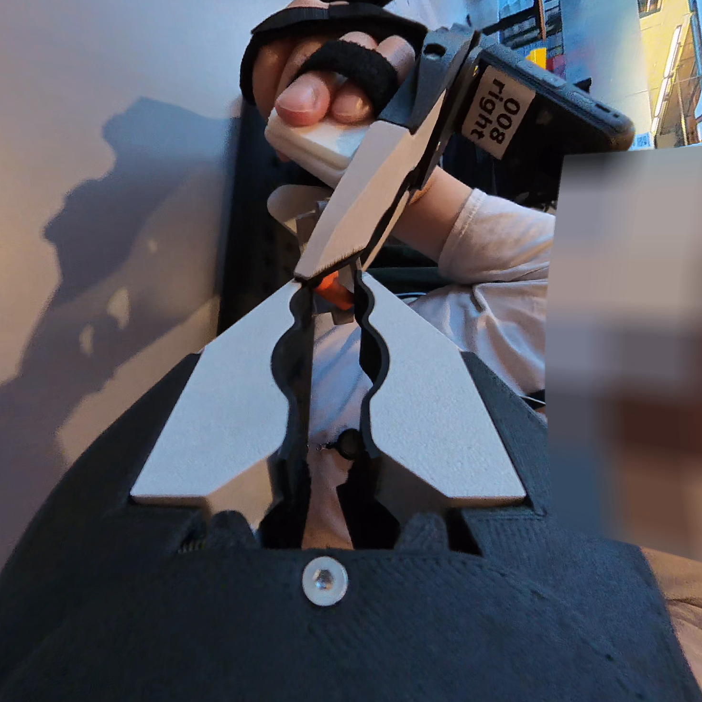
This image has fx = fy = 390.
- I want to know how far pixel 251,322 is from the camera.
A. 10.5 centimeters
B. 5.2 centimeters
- A. 10.5 centimeters
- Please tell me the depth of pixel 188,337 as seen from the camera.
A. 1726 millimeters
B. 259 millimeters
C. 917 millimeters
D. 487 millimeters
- B. 259 millimeters
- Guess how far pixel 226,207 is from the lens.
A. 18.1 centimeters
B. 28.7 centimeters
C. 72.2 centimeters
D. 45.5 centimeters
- B. 28.7 centimeters
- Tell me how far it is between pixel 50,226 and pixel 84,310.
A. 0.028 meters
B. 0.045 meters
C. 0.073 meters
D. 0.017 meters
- B. 0.045 meters
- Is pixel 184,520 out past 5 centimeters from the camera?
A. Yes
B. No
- A. Yes
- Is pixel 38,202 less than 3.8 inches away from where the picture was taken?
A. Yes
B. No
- B. No
